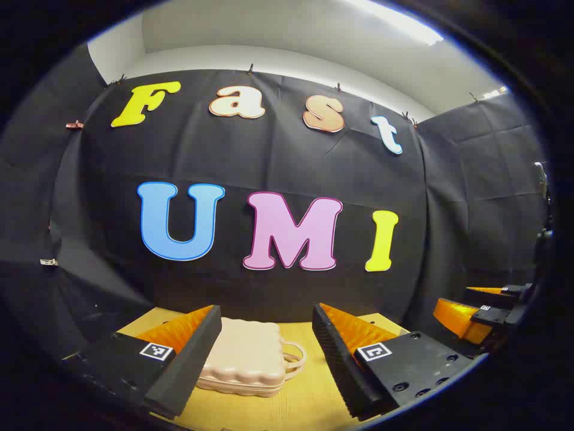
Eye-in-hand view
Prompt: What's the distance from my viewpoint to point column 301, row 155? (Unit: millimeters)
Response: 723

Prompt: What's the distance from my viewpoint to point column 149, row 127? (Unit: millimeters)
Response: 572

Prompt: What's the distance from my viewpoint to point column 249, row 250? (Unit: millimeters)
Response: 662

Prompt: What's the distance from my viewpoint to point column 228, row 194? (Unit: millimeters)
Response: 648

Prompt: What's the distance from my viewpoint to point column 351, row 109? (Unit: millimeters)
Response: 860

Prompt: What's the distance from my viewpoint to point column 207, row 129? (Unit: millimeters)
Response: 645

